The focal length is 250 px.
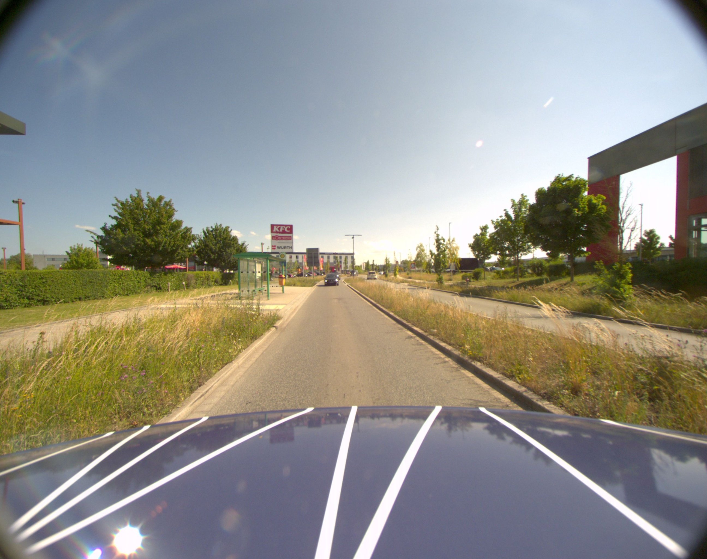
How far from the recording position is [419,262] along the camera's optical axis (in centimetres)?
5004

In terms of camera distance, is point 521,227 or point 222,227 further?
point 222,227

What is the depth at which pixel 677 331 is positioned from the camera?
6885 millimetres

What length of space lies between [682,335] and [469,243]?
23.4 m

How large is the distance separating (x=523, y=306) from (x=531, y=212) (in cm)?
1189

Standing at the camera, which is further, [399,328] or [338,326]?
[338,326]

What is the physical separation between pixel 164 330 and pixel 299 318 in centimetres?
493

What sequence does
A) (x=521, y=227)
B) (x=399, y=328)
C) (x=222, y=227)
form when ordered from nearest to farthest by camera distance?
(x=399, y=328) → (x=521, y=227) → (x=222, y=227)

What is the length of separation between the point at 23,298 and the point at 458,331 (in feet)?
48.4

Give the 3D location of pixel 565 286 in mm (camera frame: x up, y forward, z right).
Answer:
(-297, 18220, 15451)

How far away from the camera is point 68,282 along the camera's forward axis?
1056cm

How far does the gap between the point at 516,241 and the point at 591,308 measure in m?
16.7

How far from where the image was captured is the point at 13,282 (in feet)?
28.7

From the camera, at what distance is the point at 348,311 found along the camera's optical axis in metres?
11.2

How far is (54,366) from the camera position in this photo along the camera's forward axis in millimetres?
3380

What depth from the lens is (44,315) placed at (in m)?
8.47

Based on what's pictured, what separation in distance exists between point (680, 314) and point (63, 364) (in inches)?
618

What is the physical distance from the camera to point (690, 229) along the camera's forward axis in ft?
56.3

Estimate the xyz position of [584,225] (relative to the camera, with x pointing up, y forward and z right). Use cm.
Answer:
(389, 1699, 1571)

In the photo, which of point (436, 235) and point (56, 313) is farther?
point (436, 235)

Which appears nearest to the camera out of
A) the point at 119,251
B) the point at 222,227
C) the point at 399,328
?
the point at 399,328

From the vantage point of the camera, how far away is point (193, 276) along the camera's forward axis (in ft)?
66.4

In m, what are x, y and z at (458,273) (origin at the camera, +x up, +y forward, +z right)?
(1.65, 45.71, 19.08)
